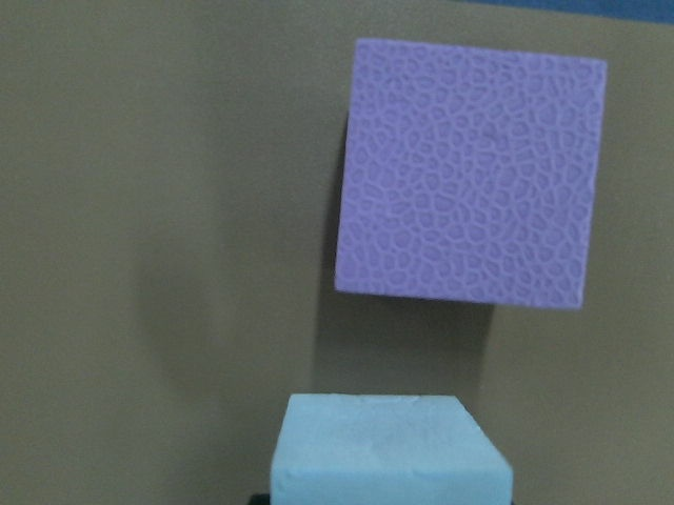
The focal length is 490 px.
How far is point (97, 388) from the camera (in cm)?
18.1
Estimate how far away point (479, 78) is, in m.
0.11
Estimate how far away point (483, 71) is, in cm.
11.4
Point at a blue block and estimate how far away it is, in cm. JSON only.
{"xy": [365, 449], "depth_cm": 11.7}
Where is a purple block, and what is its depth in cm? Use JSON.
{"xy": [474, 142], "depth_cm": 11.5}
